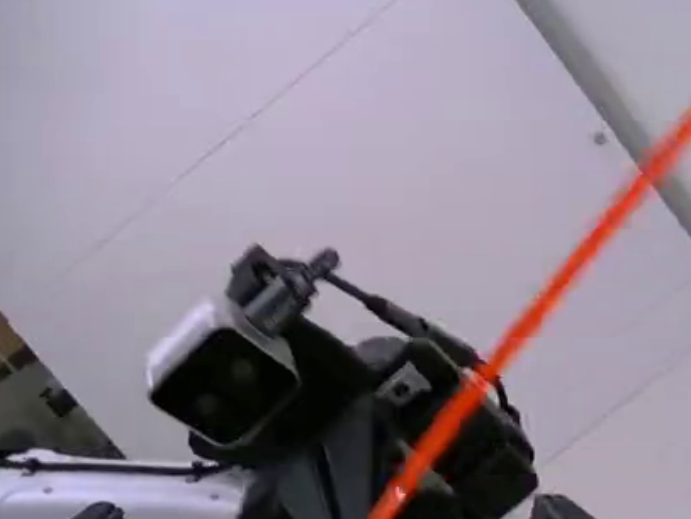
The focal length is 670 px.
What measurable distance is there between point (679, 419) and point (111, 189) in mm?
753

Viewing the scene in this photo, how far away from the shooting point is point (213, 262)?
0.86 metres

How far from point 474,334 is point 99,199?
516mm

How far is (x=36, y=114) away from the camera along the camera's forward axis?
0.83 meters

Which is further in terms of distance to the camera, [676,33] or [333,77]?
[333,77]

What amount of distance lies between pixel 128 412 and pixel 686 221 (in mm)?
782

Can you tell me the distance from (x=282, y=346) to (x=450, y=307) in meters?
0.66

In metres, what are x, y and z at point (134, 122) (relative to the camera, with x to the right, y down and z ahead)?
(-0.265, -0.171, 0.837)

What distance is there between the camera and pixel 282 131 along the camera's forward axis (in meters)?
0.85

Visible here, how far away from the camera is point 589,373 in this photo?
2.930ft

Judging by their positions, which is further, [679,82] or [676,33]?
[679,82]

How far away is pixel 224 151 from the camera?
33.31 inches

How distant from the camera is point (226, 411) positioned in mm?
235

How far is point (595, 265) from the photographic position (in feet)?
2.90

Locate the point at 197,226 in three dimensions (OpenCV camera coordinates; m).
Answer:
(-0.189, -0.042, 0.851)

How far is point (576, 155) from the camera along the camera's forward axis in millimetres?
873

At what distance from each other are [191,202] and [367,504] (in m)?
0.70

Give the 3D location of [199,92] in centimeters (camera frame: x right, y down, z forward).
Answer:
(-18.3, -20.9, 83.8)

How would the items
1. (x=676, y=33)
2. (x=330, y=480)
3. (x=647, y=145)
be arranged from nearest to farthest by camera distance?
1. (x=330, y=480)
2. (x=676, y=33)
3. (x=647, y=145)

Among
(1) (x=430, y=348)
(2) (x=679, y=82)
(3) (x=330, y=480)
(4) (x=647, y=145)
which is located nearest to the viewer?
(3) (x=330, y=480)

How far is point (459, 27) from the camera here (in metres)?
0.85

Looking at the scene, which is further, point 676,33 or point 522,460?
point 676,33

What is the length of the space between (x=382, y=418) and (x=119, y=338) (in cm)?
70.2
